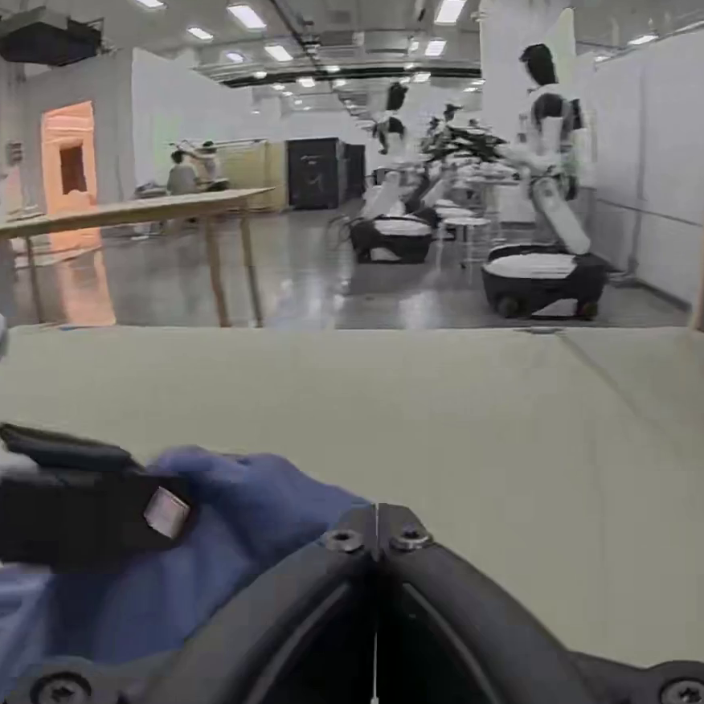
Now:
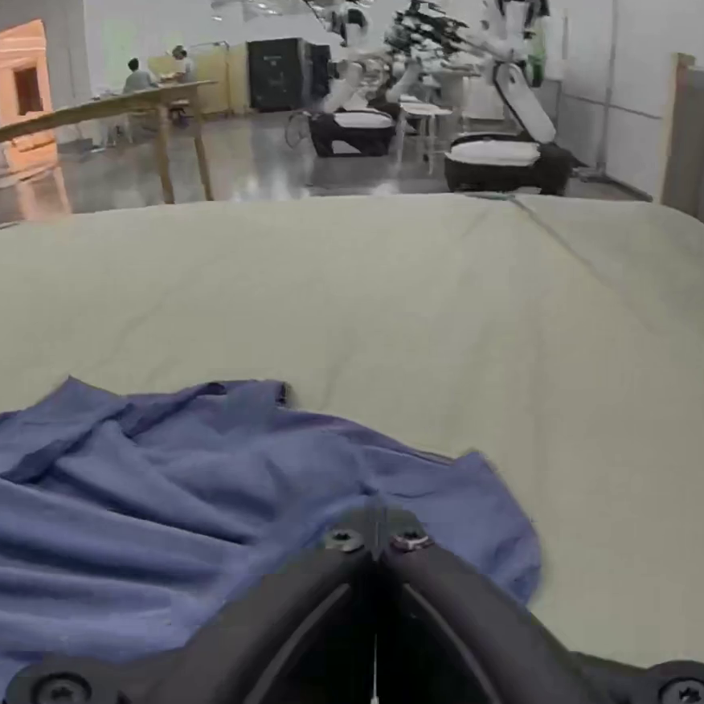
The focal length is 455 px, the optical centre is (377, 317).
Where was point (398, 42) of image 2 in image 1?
[435, 151]
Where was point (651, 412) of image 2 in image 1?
[693, 556]
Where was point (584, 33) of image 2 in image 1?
[613, 136]
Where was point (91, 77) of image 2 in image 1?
[136, 165]
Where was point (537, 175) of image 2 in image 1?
[573, 286]
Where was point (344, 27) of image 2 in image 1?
[384, 136]
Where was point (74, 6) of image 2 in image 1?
[122, 93]
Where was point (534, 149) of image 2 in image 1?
[571, 260]
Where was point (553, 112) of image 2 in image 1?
[586, 221]
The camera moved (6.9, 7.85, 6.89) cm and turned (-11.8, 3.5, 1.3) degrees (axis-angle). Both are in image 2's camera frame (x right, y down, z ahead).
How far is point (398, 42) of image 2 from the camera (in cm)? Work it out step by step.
Match in image 1: (435, 151)
Lens distortion: too large to triangulate
Depth ≈ 337.4 cm
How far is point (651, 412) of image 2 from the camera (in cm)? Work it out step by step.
Match in image 1: (693, 556)
Lens distortion: too large to triangulate
Depth ≈ 36.0 cm
